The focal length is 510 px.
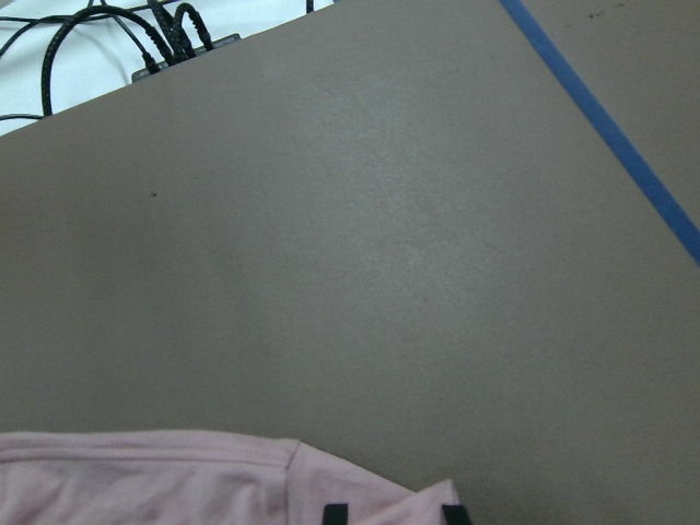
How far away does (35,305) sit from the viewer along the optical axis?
23.8 cm

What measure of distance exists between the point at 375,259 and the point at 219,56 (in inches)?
6.22

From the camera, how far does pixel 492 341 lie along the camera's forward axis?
0.684 feet

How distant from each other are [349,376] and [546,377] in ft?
0.258

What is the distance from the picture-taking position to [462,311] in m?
0.215

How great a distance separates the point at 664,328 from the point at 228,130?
22.4 centimetres

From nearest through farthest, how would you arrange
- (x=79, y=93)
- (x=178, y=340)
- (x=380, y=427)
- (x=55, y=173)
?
1. (x=380, y=427)
2. (x=178, y=340)
3. (x=55, y=173)
4. (x=79, y=93)

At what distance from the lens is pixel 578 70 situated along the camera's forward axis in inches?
10.19

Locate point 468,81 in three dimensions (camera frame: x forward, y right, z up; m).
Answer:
(0.263, 0.061, 0.094)

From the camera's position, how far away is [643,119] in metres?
0.243

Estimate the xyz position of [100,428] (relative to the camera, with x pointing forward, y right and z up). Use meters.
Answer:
(0.211, -0.105, -0.070)

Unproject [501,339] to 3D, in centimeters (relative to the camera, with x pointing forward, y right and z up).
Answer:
(20.9, 6.2, -3.2)

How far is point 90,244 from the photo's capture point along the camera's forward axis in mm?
249

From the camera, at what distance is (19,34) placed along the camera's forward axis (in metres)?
0.469

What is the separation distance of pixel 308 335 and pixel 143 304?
0.079m

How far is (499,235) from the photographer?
22.7 cm

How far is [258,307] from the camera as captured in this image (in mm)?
226

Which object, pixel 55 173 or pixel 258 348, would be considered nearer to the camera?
pixel 258 348

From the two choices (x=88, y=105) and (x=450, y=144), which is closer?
(x=450, y=144)

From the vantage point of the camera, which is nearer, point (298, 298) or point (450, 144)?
point (298, 298)

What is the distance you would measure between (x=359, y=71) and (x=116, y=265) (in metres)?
0.160

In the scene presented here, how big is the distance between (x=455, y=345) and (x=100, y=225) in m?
0.181

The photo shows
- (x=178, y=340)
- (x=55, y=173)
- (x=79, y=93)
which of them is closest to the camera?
(x=178, y=340)
